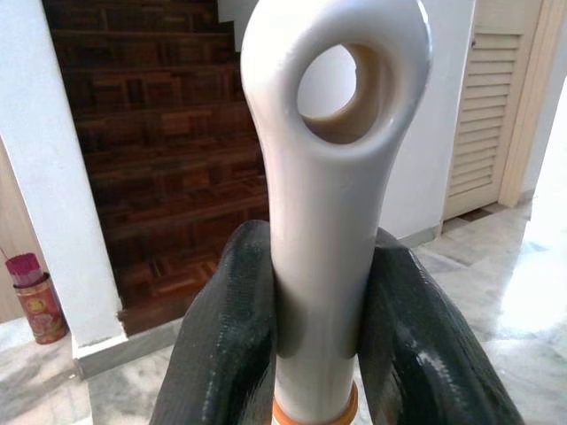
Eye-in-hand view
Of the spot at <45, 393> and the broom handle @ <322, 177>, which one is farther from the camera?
The spot at <45, 393>.
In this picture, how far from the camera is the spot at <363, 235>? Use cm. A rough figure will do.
7 centimetres.
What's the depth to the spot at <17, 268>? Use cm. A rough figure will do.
108 centimetres.
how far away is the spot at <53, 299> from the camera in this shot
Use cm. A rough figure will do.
115 centimetres.
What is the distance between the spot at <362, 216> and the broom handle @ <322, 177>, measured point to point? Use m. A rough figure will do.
0.01 metres.
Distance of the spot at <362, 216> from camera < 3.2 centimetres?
No.
